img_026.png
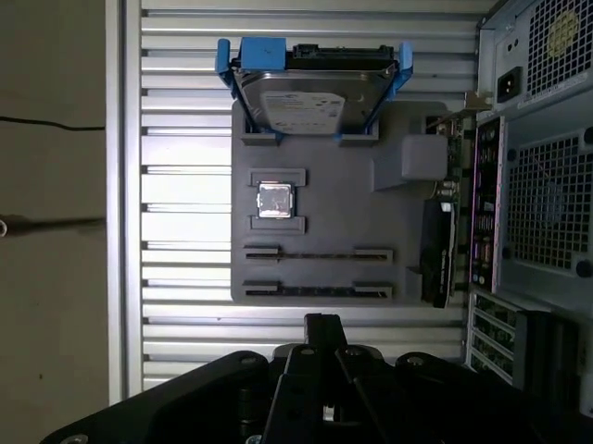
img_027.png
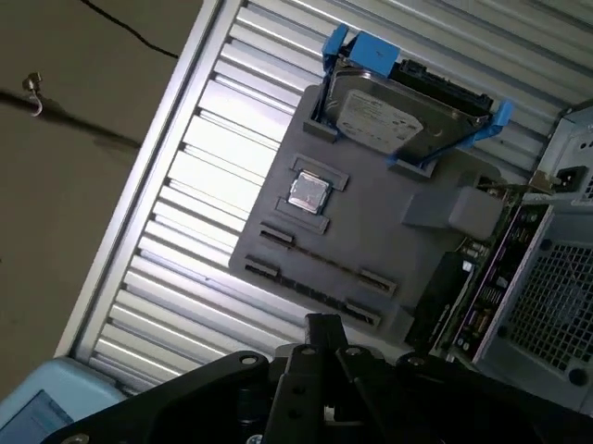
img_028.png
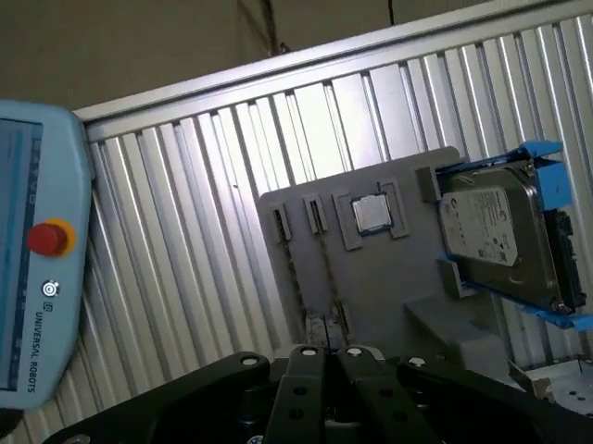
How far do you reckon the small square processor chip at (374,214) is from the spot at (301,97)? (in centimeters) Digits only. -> 13.9
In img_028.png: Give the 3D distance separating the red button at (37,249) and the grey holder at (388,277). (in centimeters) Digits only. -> 33.0
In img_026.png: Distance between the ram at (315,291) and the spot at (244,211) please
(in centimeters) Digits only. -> 10.7
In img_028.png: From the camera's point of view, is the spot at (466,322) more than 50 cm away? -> Nope
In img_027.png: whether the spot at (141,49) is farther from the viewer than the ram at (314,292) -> Yep
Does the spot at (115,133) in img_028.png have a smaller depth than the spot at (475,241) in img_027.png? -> Nope
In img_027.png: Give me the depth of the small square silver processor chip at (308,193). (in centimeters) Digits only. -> 35.8
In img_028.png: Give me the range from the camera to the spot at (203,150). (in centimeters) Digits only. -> 37.3
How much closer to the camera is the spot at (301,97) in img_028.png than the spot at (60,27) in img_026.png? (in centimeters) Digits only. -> 77.6
